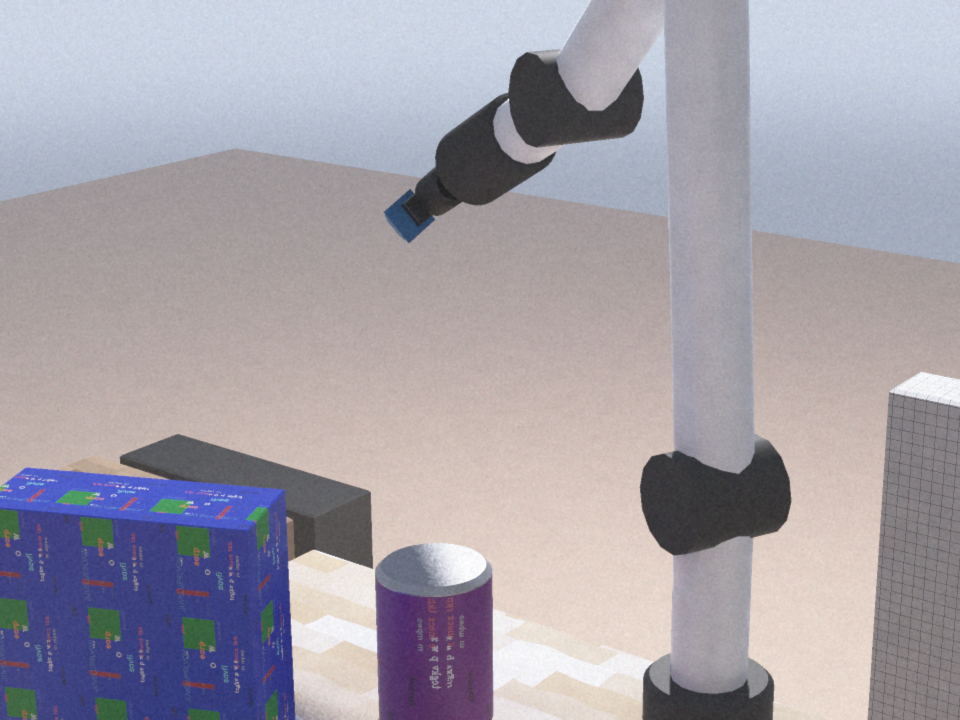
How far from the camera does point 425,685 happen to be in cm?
111.2

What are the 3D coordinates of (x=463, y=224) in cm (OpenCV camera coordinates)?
(-5.5, -45.0, 594.4)

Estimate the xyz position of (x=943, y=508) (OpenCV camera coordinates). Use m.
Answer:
(0.550, 0.176, 2.127)

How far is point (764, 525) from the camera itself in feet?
3.581

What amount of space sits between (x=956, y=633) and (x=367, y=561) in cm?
132.4

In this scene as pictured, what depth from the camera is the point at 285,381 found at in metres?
4.407

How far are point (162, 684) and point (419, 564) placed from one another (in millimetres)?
201

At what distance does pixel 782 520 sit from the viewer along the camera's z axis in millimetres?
1097

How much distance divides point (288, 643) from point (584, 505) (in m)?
2.640

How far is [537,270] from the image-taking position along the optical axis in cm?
538.1

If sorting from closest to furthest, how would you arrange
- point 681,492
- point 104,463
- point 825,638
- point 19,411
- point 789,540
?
1. point 681,492
2. point 104,463
3. point 825,638
4. point 789,540
5. point 19,411

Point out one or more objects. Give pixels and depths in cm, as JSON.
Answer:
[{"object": "can", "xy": [434, 634], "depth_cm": 110.0}]

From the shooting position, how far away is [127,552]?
96.7 centimetres

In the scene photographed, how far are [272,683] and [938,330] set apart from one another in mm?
4003

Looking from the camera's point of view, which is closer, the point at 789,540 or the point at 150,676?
the point at 150,676

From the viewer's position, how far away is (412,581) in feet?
3.617

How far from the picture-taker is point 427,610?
1096 mm
